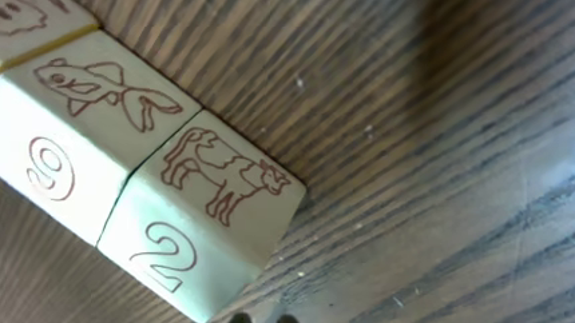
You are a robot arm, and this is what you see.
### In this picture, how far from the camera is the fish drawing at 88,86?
87 millimeters

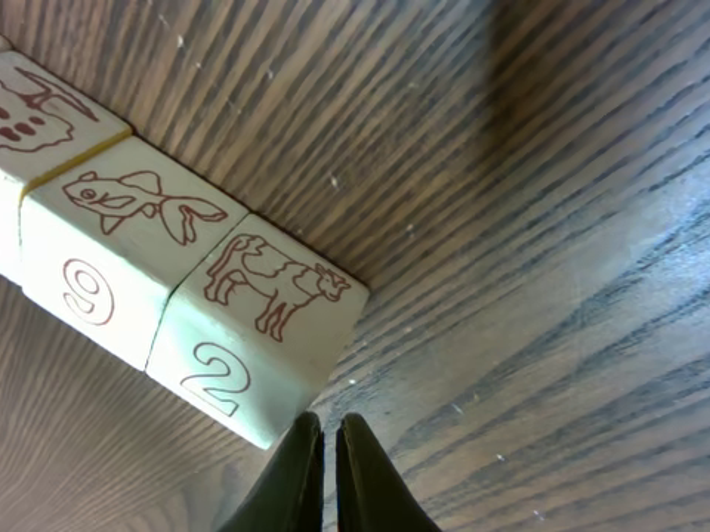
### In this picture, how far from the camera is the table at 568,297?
91 millimeters

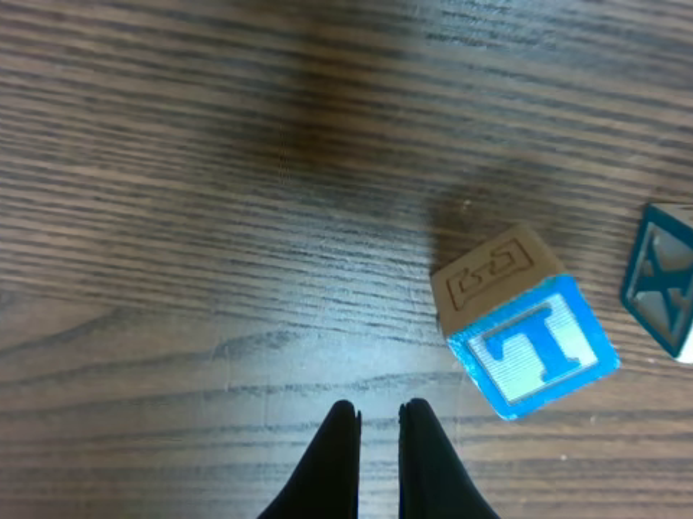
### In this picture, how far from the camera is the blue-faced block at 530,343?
101 millimeters

